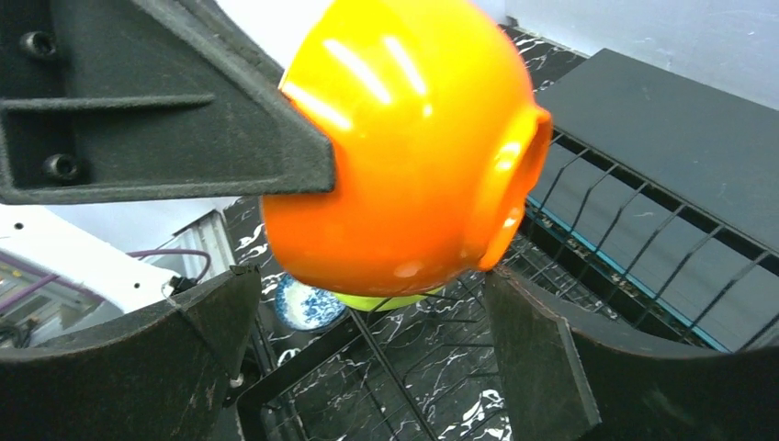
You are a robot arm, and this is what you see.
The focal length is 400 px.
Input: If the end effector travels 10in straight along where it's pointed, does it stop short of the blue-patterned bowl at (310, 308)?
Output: No
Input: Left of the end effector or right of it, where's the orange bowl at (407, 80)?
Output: Right
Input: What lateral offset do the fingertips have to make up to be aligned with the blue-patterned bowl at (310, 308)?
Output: 102mm left
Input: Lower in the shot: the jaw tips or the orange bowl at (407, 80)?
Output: The jaw tips
